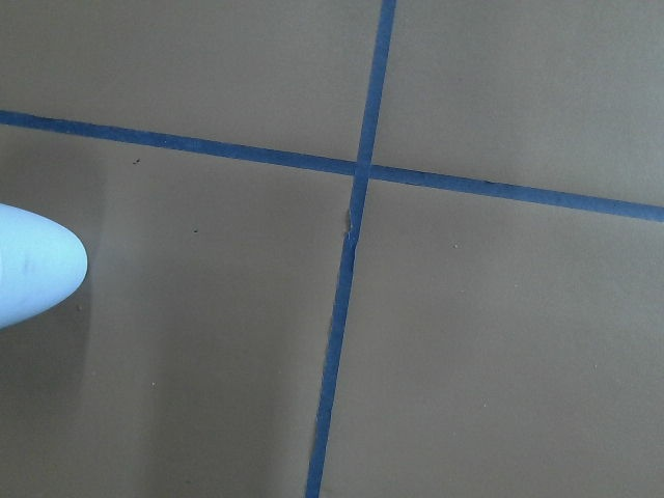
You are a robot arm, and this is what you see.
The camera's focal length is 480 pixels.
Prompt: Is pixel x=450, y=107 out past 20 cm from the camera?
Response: Yes

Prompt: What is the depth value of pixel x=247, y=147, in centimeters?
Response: The depth is 33.8 cm.

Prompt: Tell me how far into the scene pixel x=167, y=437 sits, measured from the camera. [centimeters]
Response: 33.8 cm from the camera.

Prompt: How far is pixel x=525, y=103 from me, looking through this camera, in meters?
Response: I'd say 0.334 m.

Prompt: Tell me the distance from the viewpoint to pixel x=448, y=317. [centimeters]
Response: Roughly 33.5 cm.

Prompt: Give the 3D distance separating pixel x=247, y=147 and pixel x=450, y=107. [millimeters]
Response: Estimated: 145 mm.

